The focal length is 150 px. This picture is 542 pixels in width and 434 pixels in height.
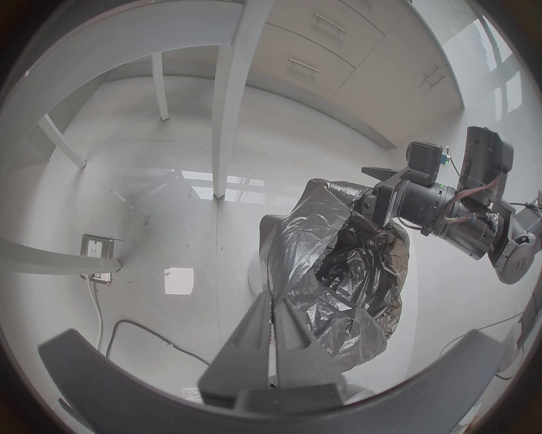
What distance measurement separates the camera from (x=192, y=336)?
10.50 inches

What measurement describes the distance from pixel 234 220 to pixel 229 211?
28 mm

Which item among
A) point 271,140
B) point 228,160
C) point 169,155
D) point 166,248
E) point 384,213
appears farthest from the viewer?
point 271,140

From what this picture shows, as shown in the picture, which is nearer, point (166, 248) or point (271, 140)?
point (166, 248)

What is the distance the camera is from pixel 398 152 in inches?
35.31

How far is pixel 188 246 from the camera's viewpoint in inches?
13.02

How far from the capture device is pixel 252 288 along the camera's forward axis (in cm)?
35.5

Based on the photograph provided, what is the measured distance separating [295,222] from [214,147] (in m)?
0.20

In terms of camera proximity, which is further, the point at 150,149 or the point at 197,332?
the point at 150,149

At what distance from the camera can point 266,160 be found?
1.602 feet

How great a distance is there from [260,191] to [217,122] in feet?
0.94

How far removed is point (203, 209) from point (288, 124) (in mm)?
530

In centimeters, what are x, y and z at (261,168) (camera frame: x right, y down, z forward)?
(-2.8, -16.2, 47.1)

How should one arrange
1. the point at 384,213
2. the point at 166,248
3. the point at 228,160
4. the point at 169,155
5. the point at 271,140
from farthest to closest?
the point at 271,140
the point at 169,155
the point at 166,248
the point at 228,160
the point at 384,213

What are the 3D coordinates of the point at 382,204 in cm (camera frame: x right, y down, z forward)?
(12.1, -1.4, 13.4)

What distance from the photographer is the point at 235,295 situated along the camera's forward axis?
0.34 metres

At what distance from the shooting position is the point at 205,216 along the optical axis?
1.203 feet

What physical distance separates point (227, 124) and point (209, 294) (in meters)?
0.36

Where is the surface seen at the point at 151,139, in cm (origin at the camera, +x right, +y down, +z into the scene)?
(-38.2, -25.2, 35.5)

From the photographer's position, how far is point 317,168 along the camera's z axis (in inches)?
22.45

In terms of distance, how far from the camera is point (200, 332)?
277 mm

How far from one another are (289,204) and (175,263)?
36.8 centimetres
